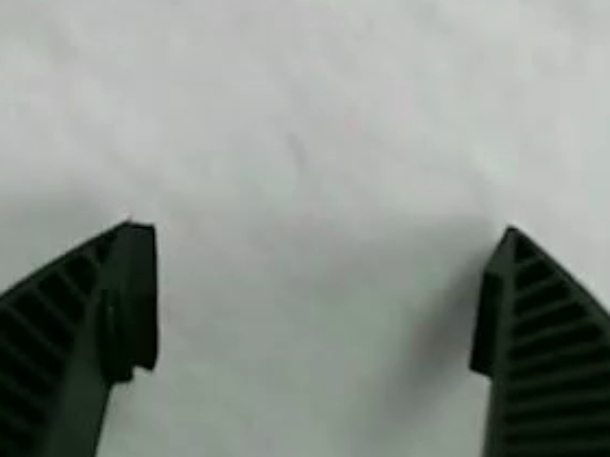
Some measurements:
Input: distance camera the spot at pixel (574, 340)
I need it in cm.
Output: 11.0 centimeters
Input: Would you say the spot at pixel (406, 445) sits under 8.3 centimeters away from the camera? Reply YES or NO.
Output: NO
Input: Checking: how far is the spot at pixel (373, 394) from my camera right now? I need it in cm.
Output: 14.1 centimeters
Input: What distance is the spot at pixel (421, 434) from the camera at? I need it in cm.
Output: 13.9 centimeters
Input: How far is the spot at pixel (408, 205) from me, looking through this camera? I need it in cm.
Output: 13.8 centimeters
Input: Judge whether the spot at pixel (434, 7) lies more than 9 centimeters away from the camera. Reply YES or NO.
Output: YES
